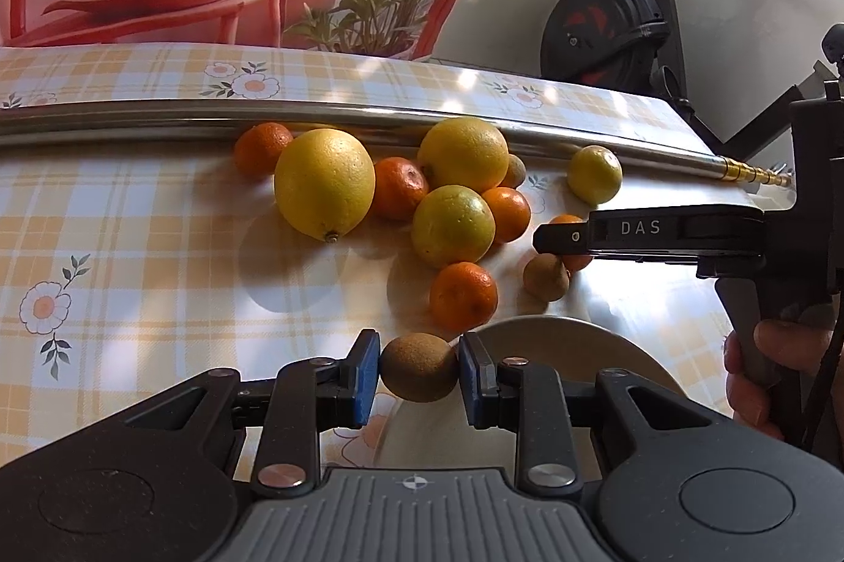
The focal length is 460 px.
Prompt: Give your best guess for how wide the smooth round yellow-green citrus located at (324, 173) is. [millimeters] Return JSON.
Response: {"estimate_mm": 54}

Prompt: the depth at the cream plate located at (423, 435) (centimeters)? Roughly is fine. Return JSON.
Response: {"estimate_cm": 18}

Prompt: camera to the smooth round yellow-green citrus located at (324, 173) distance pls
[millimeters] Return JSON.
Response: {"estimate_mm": 222}

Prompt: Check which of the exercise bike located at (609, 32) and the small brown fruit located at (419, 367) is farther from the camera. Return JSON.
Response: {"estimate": "exercise bike"}

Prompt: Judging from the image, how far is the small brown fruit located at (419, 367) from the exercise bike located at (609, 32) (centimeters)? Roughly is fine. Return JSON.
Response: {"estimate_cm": 129}

